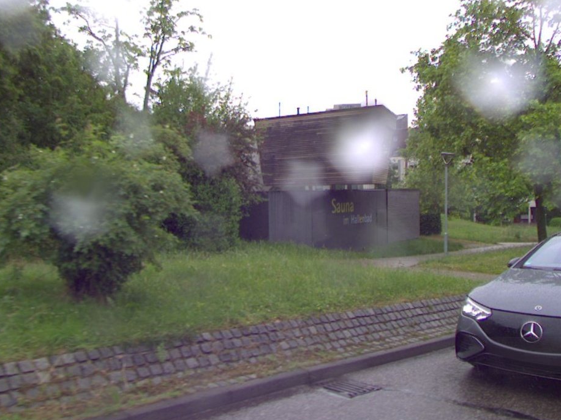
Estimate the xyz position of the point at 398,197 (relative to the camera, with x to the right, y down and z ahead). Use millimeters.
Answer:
(7325, -774, 38744)

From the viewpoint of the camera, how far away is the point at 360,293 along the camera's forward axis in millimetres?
8066

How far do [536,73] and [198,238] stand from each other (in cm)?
1836

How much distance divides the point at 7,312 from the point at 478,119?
89.5 feet

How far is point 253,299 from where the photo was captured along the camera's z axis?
7065mm

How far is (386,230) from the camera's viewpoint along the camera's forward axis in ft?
122

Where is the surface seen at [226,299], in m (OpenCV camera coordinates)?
(-0.63, 1.00, 6.99)

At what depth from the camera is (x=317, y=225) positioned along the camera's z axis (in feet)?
100

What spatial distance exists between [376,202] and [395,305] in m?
28.5

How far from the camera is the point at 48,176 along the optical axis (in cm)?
595

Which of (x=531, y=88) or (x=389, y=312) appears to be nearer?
(x=389, y=312)

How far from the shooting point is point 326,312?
7116mm

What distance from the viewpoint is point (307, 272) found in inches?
359

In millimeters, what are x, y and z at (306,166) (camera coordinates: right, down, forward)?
(1324, -2157, 31748)

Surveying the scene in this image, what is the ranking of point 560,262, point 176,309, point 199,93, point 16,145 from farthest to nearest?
point 199,93, point 16,145, point 560,262, point 176,309

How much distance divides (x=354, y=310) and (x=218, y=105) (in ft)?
53.2

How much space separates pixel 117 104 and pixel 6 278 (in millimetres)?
16170

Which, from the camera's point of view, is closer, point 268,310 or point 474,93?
point 268,310

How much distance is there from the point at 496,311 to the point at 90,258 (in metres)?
3.96

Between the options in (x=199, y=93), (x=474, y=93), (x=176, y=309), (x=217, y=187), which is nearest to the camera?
(x=176, y=309)

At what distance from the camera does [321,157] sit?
102 feet

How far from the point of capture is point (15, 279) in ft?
21.6

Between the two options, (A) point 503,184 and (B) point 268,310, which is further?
(A) point 503,184
